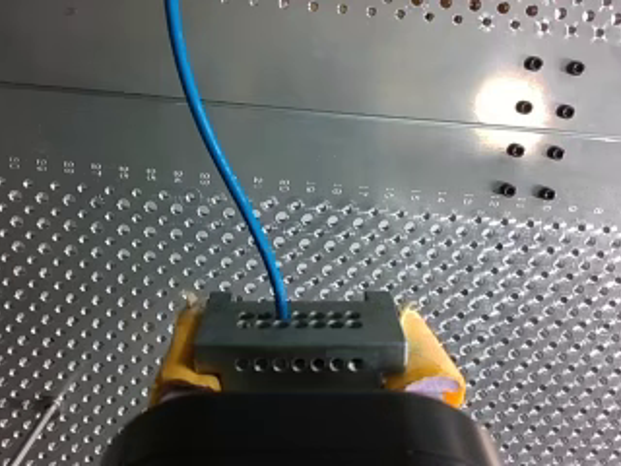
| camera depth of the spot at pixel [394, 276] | 46.4 centimetres. |
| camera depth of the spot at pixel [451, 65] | 42.0 centimetres. |
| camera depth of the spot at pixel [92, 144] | 42.5 centimetres. |
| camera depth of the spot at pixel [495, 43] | 41.7 centimetres. |
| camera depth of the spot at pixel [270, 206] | 44.6 centimetres. |
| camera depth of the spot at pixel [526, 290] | 47.2 centimetres. |
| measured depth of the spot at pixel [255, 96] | 42.0 centimetres. |
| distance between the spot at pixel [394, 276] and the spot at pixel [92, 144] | 25.0 centimetres. |
